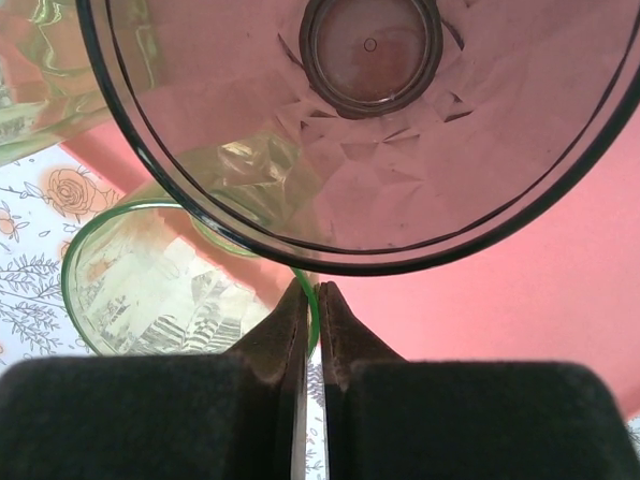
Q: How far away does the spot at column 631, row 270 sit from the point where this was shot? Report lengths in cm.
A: 20.9 cm
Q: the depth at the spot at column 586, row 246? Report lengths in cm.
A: 20.7 cm
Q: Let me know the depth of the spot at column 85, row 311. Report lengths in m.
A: 0.142 m
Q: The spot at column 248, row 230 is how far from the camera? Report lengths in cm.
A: 7.6 cm
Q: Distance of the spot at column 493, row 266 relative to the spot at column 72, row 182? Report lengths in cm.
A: 23.2 cm
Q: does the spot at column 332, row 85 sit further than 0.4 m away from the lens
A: no
